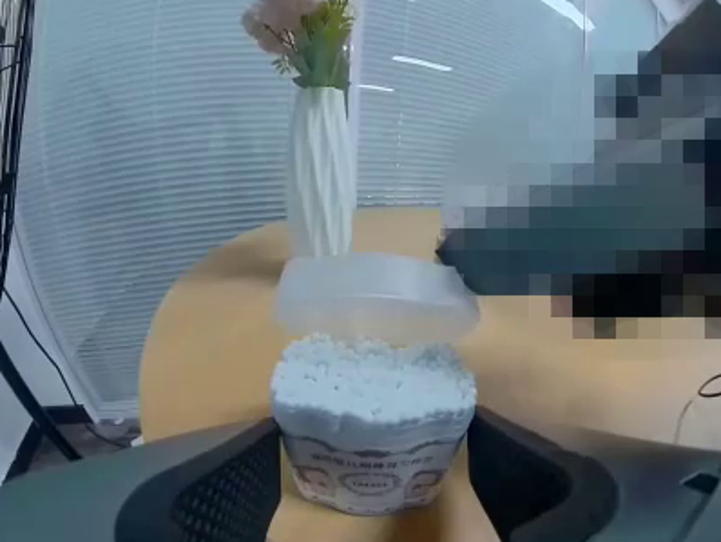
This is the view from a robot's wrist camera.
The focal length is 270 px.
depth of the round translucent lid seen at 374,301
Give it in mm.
The camera is 83 mm from the round translucent lid seen at 374,301.
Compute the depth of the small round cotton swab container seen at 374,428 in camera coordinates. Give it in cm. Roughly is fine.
The camera is 7 cm from the small round cotton swab container seen at 374,428.
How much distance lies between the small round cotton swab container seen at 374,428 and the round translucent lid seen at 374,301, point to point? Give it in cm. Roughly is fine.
The distance is about 4 cm.
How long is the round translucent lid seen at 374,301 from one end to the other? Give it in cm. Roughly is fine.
Roughly 7 cm.
